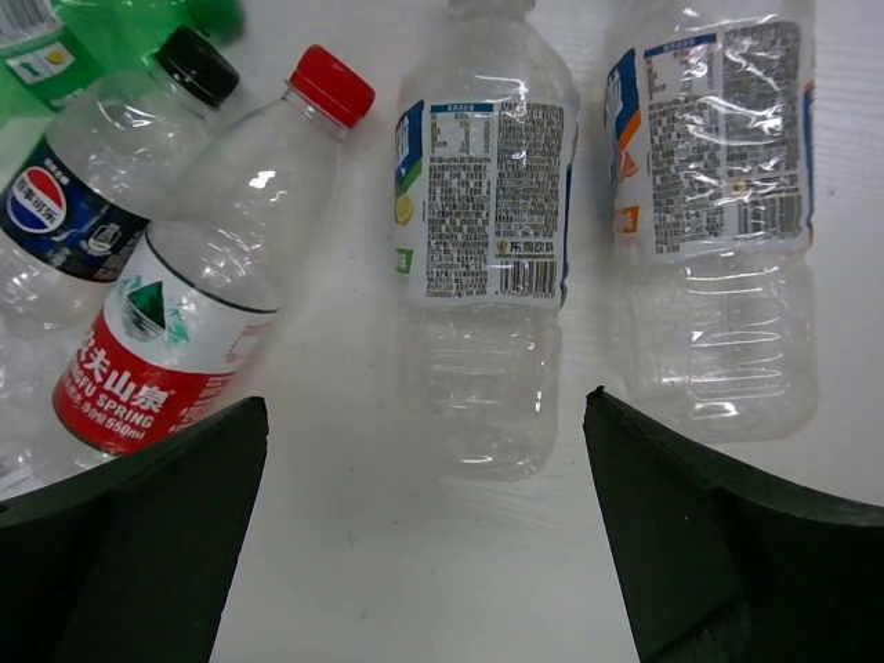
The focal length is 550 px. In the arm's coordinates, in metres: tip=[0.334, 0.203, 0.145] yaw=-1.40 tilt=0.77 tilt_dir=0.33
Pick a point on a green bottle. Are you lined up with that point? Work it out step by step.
Green bottle: pixel (60, 44)
Where the gripper would land, going straight down: (470, 349)
Offset right in the picture ≈ -0.156 m
Offset up in the picture ≈ 0.128 m
Picture right, in the arm's axes = (cos(yaw), sin(yaw)) = (cos(-1.40), sin(-1.40)) = (0.170, -0.985)
Picture up, in the arm's axes = (-sin(yaw), cos(yaw)) = (0.985, 0.170)
Move = offset right · picture right + offset up · picture up = -0.156 · (0.170, -0.985) + 0.128 · (0.985, 0.170) = (0.100, 0.175) m
New position = tip + move = (0.334, 0.203) + (0.100, 0.175) = (0.434, 0.378) m
Length of the move = √(0.100² + 0.175²) = 0.202 m
Lined up (within 0.02 m)? 0.202 ≥ 0.02, so no
